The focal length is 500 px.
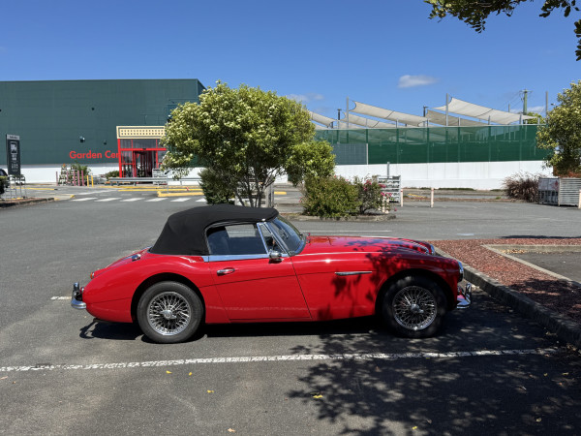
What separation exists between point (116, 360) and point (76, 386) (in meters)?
0.62

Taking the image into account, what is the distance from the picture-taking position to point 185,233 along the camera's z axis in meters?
5.38

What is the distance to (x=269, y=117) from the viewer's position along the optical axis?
1341 cm

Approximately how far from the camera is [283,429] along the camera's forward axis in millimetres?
3396

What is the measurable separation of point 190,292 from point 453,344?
2713mm

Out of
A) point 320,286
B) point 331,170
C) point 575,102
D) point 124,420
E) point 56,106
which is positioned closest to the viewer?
point 124,420

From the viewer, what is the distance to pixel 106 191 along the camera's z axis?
123ft

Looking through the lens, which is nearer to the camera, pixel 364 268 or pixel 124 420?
pixel 124 420

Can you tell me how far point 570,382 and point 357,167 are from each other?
130 ft

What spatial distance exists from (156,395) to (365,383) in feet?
5.51

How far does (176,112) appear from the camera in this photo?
44.5 feet

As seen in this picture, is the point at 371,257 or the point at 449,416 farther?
the point at 371,257

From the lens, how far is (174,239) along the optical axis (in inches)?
212

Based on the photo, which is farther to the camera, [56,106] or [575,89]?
[56,106]

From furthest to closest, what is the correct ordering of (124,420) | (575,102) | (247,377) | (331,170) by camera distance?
(331,170), (575,102), (247,377), (124,420)

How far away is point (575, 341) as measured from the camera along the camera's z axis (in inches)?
191

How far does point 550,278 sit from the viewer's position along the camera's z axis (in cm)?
739

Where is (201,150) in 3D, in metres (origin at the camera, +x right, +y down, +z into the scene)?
(-2.36, -1.80, 13.46)

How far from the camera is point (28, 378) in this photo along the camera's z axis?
434cm

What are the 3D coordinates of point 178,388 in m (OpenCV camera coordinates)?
(-0.91, 1.38, 4.10)

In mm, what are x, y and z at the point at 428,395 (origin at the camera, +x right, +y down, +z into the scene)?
(1065, 1372, 3896)

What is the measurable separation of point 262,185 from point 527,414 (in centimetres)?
1176

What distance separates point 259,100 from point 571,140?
799cm
